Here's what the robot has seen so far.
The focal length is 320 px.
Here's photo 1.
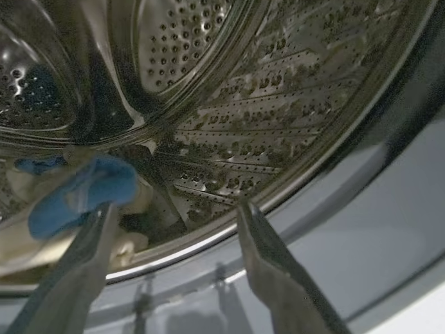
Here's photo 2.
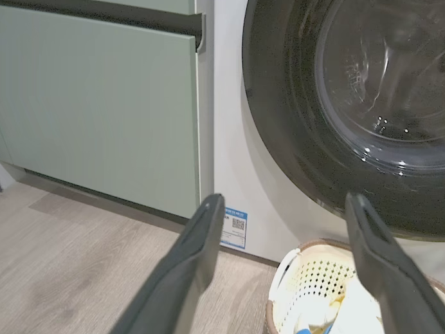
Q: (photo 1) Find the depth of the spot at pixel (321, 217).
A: 17.9 centimetres.
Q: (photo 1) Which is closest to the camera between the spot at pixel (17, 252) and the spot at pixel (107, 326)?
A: The spot at pixel (17, 252).
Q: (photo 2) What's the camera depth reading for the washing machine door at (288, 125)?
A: 45.0 centimetres.
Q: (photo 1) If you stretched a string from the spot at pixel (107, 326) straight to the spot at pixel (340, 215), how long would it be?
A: 14.5 centimetres.
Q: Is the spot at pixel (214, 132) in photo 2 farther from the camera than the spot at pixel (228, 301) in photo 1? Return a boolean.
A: True
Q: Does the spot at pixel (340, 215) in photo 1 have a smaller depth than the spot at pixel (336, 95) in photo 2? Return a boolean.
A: True
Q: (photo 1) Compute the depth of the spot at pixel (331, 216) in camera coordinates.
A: 17.6 centimetres.
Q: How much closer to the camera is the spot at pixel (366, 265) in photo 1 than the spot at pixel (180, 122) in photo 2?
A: 42.2 centimetres.
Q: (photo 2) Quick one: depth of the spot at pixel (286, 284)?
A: 52.2 centimetres.
